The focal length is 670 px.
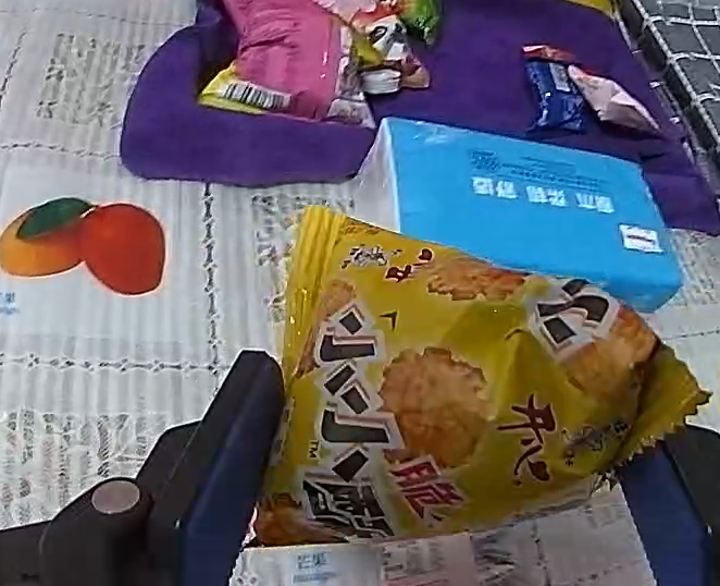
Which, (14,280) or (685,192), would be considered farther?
(685,192)

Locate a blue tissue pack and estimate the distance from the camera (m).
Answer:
[530,202], 0.306 m

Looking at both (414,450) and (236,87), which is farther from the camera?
(236,87)

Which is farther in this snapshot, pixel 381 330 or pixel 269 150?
pixel 269 150

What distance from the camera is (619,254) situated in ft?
1.007

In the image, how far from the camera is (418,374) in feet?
0.334

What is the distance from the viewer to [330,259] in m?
0.125

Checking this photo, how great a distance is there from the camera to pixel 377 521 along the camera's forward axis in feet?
0.338

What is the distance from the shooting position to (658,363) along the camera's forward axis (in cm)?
8.9

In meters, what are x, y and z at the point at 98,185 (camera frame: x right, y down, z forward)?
(-0.133, -0.050, 0.317)

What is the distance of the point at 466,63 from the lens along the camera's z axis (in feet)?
1.494

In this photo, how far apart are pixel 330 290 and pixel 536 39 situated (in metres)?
0.449

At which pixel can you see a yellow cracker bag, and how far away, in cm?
(464, 398), 9.7 cm

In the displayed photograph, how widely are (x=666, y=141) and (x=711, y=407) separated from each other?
0.190 meters

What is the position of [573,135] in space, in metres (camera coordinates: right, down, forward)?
(0.149, -0.109, 0.442)

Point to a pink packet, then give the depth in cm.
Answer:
[280,49], 32.3 cm

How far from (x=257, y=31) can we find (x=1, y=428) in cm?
23.0

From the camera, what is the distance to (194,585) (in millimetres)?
74

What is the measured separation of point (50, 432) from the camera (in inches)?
9.72

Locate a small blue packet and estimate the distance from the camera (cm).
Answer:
(554, 104), 42.2 cm

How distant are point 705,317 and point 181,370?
30.9cm

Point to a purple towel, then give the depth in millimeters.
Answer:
(486,60), 464 millimeters
